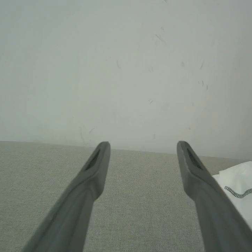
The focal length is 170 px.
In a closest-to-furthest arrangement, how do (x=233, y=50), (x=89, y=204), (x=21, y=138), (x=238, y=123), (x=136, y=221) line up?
(x=89, y=204)
(x=136, y=221)
(x=233, y=50)
(x=238, y=123)
(x=21, y=138)

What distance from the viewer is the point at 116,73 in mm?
553

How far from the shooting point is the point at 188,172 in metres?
0.079

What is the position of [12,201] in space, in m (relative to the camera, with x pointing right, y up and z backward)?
(-0.181, -0.121, -0.298)

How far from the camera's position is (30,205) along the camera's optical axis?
291 mm

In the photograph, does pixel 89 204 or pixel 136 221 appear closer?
pixel 89 204

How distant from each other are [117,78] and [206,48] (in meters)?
0.298

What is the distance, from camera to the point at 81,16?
49.9cm

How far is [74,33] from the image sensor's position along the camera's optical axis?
1.696 feet

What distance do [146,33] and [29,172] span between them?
1.525ft

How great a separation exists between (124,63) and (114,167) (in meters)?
0.319

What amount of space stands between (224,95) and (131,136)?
35.6cm

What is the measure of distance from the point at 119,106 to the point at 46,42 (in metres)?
0.285

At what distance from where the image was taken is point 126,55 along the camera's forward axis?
0.530 metres

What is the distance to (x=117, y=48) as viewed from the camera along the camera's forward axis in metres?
0.525

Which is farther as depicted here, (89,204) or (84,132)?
(84,132)

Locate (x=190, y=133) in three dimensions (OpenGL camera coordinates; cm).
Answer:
(23.6, -2.9, -61.6)

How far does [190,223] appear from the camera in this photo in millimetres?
265

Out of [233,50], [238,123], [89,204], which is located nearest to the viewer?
[89,204]

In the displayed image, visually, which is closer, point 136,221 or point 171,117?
point 136,221

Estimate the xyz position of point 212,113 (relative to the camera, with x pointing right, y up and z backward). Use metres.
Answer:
(0.306, 0.045, -0.580)

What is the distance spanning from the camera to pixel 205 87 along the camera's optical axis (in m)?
0.547

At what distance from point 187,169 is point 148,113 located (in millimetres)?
524
